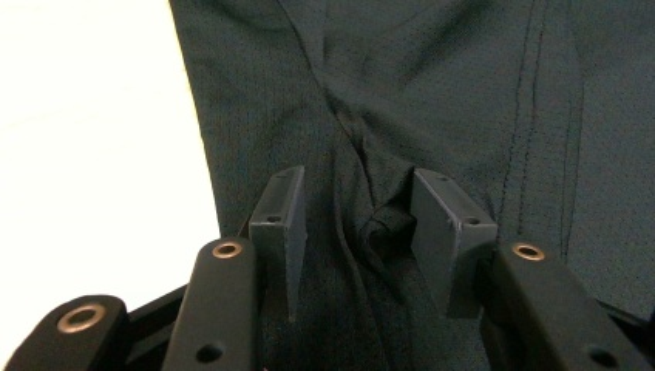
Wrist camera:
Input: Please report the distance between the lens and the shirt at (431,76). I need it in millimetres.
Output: 134 mm
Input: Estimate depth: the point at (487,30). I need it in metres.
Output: 0.150 m
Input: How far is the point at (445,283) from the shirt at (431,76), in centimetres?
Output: 8.8 cm
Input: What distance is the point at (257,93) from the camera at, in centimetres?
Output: 11.8 cm
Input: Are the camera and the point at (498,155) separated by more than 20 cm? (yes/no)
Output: No
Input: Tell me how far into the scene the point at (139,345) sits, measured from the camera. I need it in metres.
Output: 0.060 m
